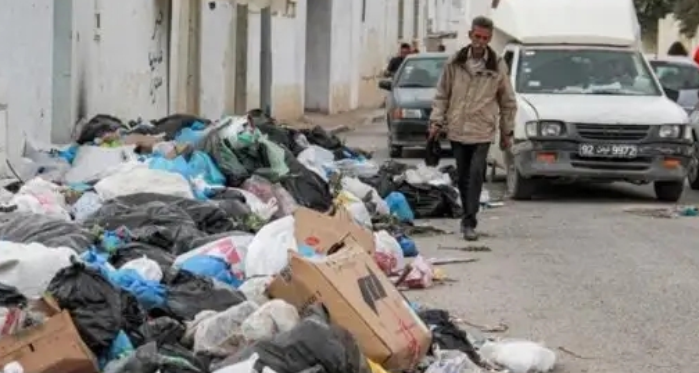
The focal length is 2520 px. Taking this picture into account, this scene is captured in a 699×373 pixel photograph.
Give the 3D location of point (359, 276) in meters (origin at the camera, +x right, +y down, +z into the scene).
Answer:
(0.05, 0.44, 12.35)

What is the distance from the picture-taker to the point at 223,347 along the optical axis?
10.9m

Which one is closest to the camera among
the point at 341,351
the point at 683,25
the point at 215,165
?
the point at 341,351

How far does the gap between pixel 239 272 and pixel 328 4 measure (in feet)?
149

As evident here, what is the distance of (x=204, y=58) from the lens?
3671 centimetres

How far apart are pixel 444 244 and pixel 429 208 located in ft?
10.3

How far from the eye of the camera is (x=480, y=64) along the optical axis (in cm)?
2094

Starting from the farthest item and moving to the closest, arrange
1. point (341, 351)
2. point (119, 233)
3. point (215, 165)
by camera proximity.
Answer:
point (215, 165)
point (119, 233)
point (341, 351)

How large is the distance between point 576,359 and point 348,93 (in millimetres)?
50679

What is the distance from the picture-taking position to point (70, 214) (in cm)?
1744

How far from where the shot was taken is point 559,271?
1826cm

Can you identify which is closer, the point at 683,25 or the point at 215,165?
the point at 215,165

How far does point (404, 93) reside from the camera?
36983mm

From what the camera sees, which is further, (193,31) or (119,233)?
(193,31)

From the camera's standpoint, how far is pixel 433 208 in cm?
2371

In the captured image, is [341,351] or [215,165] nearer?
[341,351]

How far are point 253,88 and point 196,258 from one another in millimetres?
29996

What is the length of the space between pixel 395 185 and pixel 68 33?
3.84 meters

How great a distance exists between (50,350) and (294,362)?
1.05 metres

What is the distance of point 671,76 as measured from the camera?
128 feet

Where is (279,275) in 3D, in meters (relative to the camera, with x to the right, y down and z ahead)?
(-0.34, 0.43, 12.22)

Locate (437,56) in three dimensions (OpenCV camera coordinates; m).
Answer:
(1.38, -2.04, 39.41)

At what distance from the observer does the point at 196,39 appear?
36.2 m
